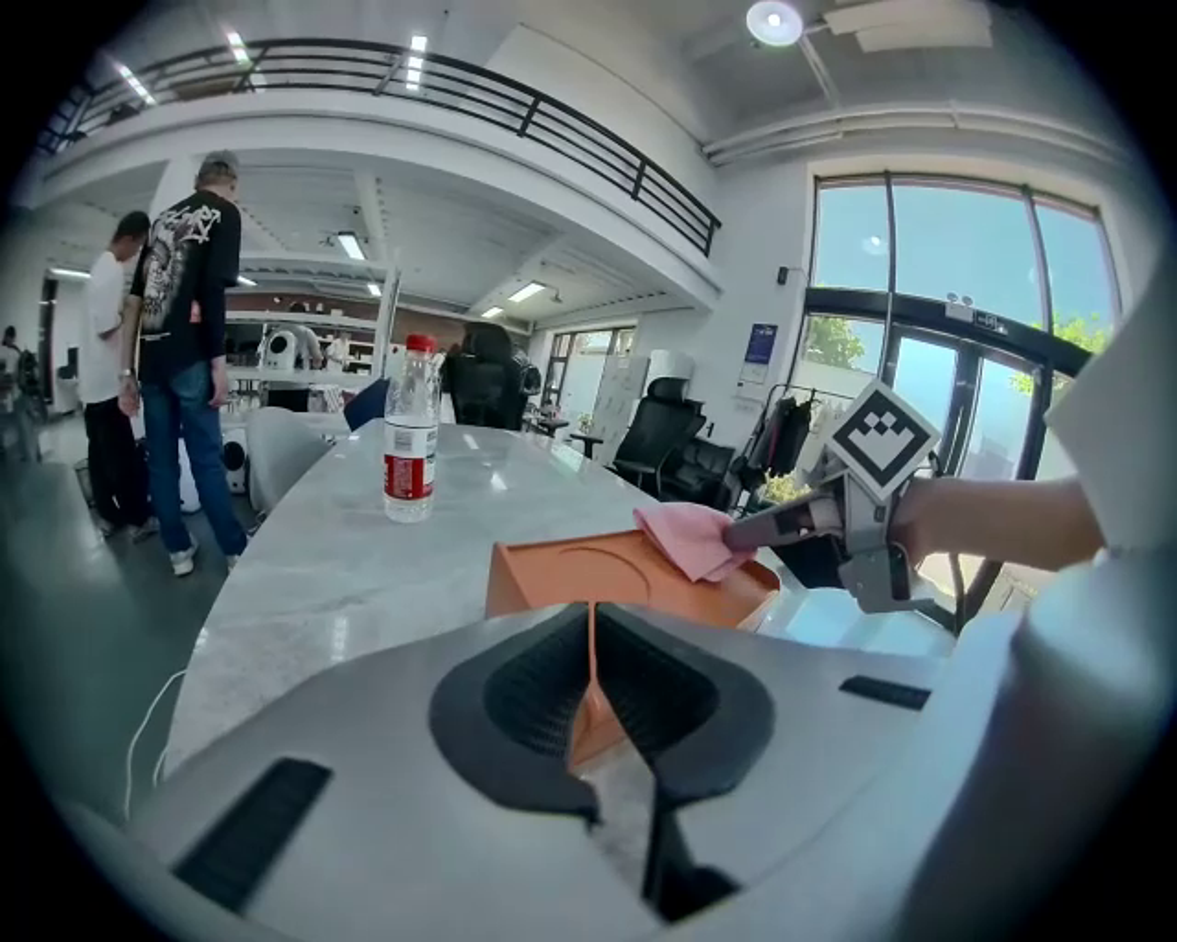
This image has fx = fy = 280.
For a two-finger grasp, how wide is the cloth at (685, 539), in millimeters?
95 millimeters
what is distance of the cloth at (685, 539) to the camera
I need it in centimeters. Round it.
26 centimeters
